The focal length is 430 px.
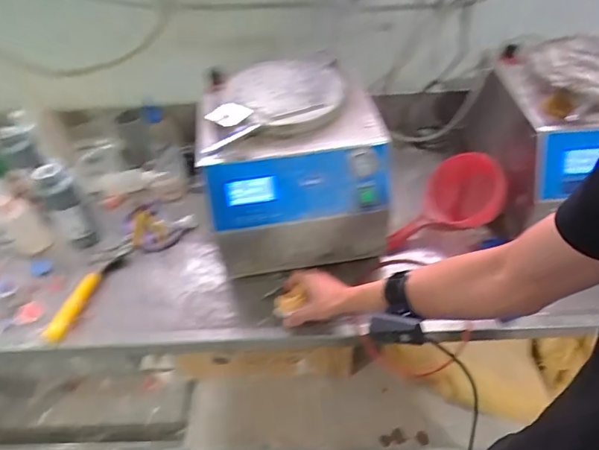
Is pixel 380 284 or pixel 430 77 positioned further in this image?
pixel 430 77

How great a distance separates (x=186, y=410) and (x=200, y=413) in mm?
346

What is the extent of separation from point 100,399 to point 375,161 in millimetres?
1218

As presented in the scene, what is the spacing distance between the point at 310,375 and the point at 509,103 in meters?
0.844

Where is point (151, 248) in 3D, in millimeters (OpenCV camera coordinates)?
(-271, 43, 784)

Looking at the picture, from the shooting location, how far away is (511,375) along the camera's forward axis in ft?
3.476

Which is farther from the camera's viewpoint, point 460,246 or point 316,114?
point 460,246

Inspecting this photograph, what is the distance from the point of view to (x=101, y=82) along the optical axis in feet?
3.574

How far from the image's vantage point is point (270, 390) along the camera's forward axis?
3.826 ft

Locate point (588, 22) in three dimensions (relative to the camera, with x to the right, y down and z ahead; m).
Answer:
(0.626, -0.437, 0.925)

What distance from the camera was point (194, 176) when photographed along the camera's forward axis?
2.292 feet

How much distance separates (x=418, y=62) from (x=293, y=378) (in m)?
0.868

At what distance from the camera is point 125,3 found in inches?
42.38

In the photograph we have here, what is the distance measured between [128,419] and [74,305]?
0.815 metres

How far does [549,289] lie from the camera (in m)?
0.415

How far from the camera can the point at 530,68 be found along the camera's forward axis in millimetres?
826

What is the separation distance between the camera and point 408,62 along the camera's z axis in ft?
3.129

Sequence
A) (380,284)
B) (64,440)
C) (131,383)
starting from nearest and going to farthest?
(380,284), (64,440), (131,383)

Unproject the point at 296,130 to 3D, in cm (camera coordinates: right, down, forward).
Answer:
(-0.6, -15.9, 71.6)

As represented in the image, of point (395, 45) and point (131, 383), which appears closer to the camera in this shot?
point (395, 45)

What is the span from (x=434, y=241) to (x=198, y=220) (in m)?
0.454

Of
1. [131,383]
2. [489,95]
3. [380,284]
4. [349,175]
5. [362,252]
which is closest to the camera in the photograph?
[380,284]

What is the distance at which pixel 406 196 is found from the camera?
96.8cm
